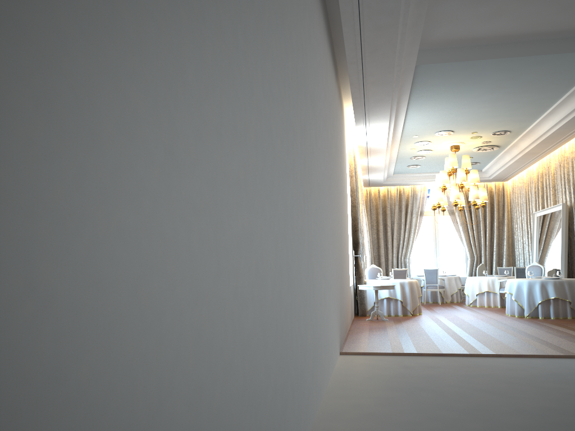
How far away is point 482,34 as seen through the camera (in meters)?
7.37

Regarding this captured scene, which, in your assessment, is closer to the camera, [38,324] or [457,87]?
[38,324]

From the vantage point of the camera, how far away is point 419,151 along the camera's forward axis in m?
13.6

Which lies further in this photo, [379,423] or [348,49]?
[348,49]

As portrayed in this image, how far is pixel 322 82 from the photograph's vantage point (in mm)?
5508

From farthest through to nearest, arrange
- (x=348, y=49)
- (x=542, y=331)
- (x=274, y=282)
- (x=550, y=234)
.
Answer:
(x=550, y=234), (x=542, y=331), (x=348, y=49), (x=274, y=282)

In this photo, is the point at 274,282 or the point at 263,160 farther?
the point at 274,282

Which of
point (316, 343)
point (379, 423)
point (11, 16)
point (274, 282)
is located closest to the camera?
point (11, 16)

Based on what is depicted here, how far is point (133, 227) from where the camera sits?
3.47ft

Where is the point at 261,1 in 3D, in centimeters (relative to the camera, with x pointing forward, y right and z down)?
(244, -13, -105)

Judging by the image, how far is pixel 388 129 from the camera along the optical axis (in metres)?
10.7

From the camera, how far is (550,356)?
6.39 meters

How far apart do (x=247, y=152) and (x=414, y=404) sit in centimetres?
320

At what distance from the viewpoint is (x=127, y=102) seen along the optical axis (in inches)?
41.4

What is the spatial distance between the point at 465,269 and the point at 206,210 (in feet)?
57.0

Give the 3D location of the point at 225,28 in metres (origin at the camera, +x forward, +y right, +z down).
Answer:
(1.80, -0.22, -0.68)

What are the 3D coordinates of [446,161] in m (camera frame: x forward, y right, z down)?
(13.15, 4.21, -1.42)

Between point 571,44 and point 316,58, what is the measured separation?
4822 millimetres

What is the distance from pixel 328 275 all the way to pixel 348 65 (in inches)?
131

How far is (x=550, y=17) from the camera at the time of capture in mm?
6904

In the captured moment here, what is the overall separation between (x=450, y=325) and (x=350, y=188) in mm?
3911

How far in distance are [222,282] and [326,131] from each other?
14.5 ft

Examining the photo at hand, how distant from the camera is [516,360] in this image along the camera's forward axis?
6.28 m
